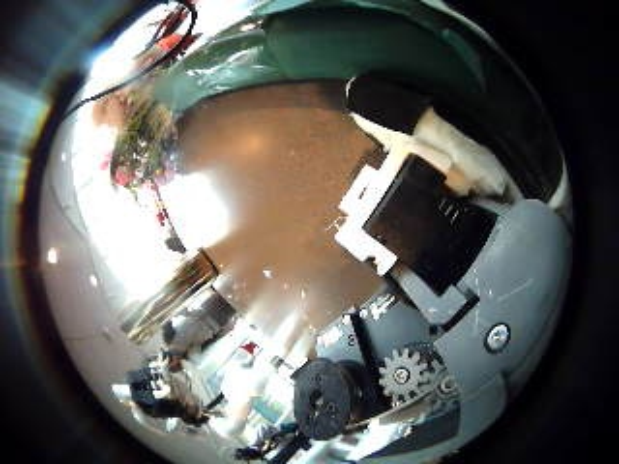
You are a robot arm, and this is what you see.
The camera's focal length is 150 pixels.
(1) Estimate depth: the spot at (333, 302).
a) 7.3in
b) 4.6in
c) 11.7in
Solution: b) 4.6in
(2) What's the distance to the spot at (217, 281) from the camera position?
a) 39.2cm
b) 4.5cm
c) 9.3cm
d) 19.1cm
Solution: a) 39.2cm
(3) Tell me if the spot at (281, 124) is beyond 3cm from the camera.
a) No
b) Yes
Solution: b) Yes
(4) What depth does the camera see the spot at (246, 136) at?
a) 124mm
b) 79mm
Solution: b) 79mm
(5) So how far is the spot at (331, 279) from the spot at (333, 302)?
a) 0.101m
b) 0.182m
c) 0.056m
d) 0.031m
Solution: d) 0.031m
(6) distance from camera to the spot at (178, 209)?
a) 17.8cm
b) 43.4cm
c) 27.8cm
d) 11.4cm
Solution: c) 27.8cm
